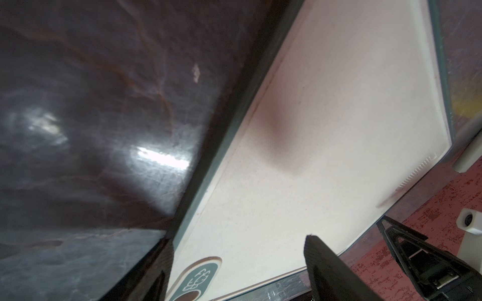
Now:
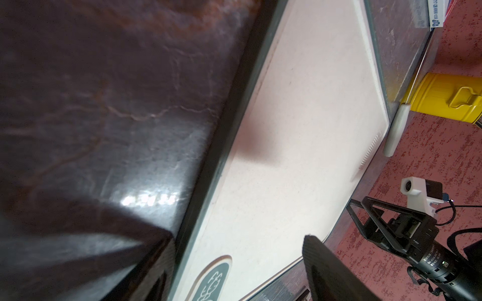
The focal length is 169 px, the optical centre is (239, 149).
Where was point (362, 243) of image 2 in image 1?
[389, 263]
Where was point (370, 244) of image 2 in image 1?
[399, 267]
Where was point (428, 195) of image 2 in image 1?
out of view
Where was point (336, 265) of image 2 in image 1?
on the gripper
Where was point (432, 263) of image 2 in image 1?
out of view
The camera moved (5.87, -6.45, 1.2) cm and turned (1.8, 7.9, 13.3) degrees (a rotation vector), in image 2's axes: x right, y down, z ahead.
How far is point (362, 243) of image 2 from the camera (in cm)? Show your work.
Same point in image 1: (389, 263)
Lens distortion: small, but non-square pixels can throw off triangulation
Depth: about 69.2 cm
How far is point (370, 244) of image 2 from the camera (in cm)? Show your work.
Same point in image 1: (399, 267)
Lens distortion: small, but non-square pixels can throw off triangulation
Depth: about 67.5 cm
